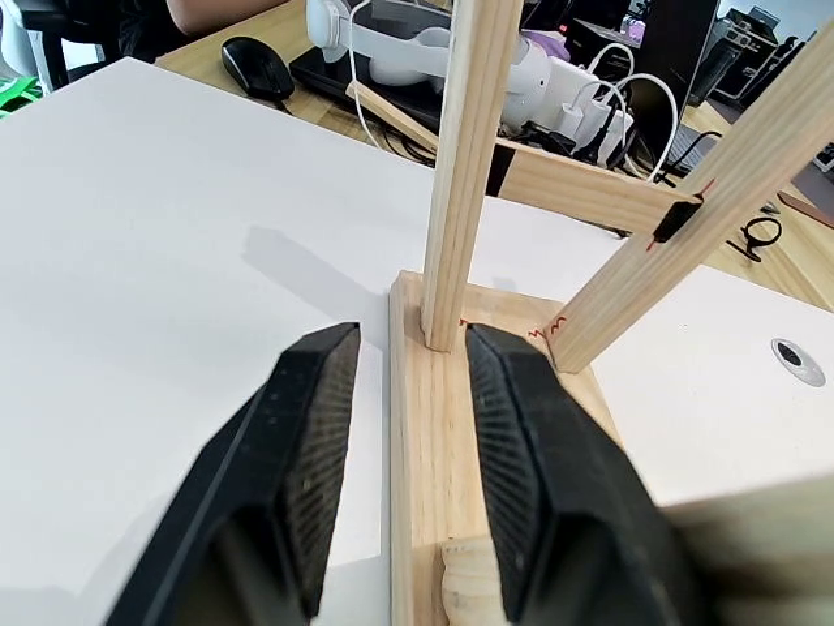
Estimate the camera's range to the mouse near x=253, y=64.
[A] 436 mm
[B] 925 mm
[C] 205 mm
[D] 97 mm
A
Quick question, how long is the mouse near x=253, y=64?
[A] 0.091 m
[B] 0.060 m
A
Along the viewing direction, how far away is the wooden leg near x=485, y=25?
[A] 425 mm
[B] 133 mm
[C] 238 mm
B
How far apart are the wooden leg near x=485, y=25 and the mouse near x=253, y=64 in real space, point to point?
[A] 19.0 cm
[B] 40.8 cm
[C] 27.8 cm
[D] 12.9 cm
B
